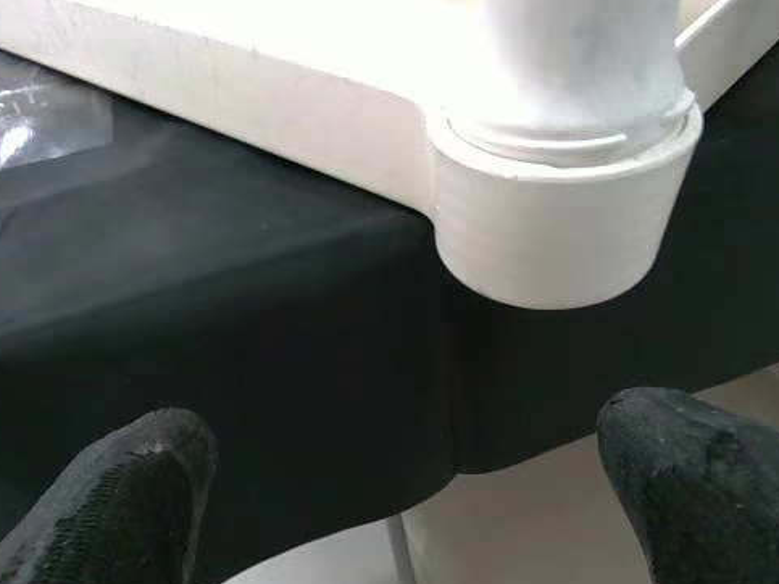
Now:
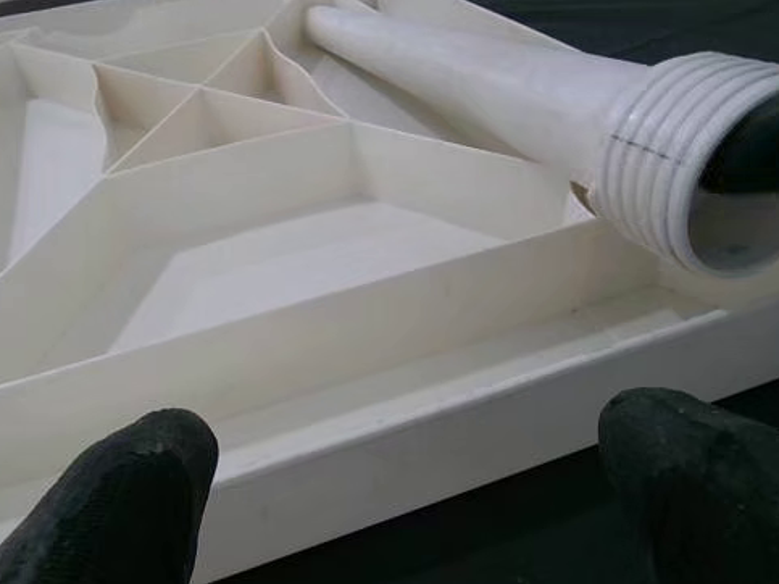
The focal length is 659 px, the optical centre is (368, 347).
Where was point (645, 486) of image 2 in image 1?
on the gripper
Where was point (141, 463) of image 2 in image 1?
on the gripper
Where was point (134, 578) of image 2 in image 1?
on the gripper
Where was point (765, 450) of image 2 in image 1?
on the gripper
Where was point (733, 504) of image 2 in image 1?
on the gripper
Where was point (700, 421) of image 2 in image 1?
on the gripper
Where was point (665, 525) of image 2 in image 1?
on the gripper
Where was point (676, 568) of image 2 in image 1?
on the gripper
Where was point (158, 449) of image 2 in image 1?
on the gripper
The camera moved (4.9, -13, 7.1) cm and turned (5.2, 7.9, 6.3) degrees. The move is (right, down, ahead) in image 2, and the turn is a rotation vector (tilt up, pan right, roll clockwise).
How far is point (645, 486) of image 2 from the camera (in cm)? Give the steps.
Match in image 1: it moves with the camera, so can't triangulate
Depth ≈ 8.4 cm
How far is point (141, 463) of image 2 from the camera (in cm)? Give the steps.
Match in image 1: it moves with the camera, so can't triangulate
Depth ≈ 7.7 cm
